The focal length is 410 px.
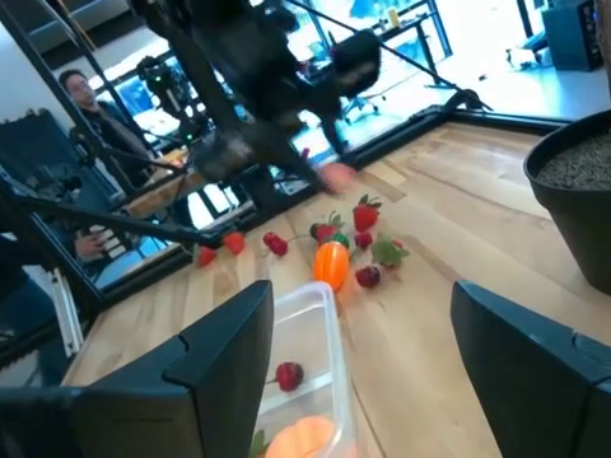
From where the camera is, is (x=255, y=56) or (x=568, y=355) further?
(x=255, y=56)

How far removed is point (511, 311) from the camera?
8.3 cm

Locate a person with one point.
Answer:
[89, 103]

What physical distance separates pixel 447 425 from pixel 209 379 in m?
0.236

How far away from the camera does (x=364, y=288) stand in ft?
1.388

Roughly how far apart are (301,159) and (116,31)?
3387 mm

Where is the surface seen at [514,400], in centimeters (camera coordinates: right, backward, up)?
(4.0, -7.6, -3.3)

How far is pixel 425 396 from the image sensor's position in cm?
27.6

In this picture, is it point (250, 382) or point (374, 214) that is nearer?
point (250, 382)

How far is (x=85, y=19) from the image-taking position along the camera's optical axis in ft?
10.064

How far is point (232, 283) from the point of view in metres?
0.591

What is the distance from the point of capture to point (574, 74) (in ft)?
9.431

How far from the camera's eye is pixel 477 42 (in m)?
3.662

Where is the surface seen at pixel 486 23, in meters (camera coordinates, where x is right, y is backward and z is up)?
(1.629, -3.601, 1.846)

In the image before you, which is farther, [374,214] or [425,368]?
[374,214]

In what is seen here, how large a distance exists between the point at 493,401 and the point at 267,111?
28.9cm

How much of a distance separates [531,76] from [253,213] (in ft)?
11.294

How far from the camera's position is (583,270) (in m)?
0.281
